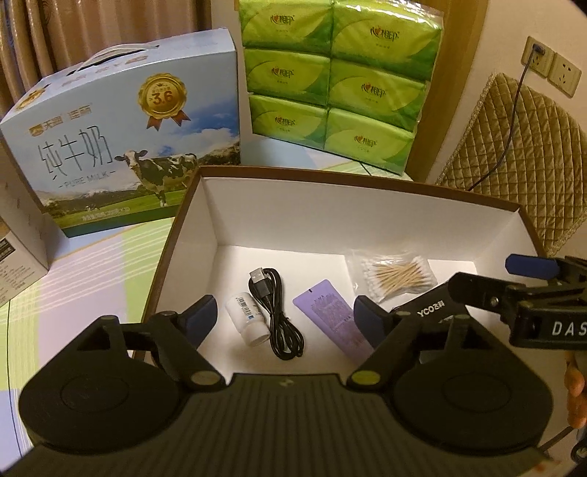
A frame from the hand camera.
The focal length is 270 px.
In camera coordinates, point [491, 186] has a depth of 0.588 meters.
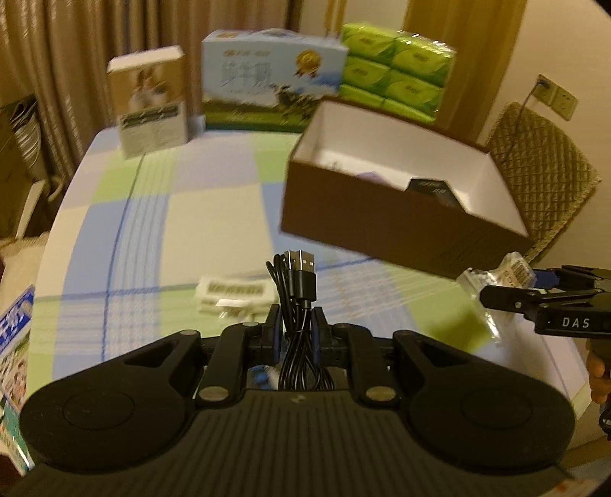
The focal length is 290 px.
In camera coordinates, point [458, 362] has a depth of 0.073 meters.
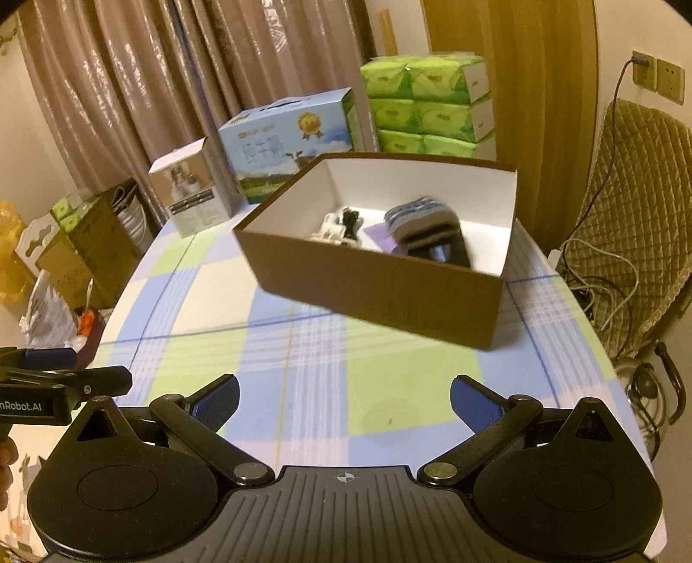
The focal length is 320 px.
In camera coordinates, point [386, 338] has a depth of 0.389 meters.
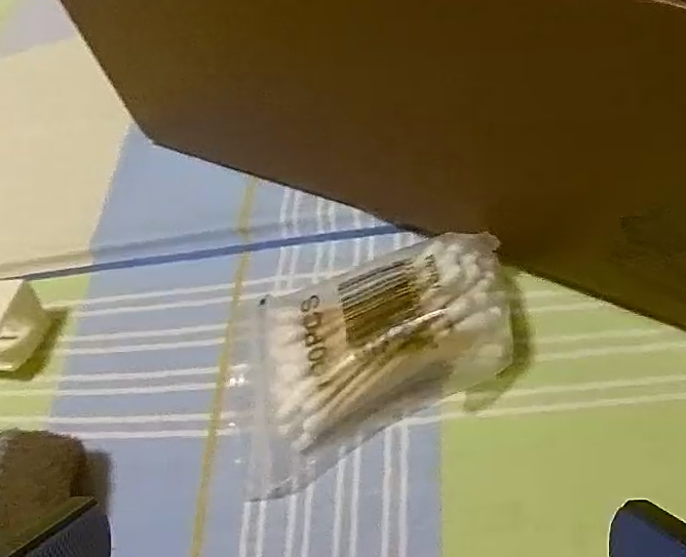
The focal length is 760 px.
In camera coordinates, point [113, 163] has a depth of 0.340 meters.
